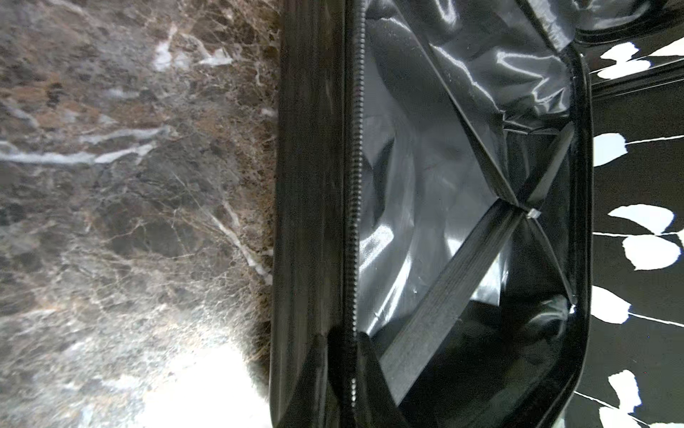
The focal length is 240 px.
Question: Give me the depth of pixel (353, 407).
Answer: Pixel (353, 407) sits about 7.7cm away.

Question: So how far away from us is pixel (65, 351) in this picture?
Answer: Maybe 11.4cm.

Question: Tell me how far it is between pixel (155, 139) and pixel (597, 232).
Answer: Roughly 89.6cm in a straight line.

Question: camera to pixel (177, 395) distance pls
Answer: I'd say 13.9cm.

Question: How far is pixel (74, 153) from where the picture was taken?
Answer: It's roughly 11.5cm from the lens.

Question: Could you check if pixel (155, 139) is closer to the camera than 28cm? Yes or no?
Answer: yes

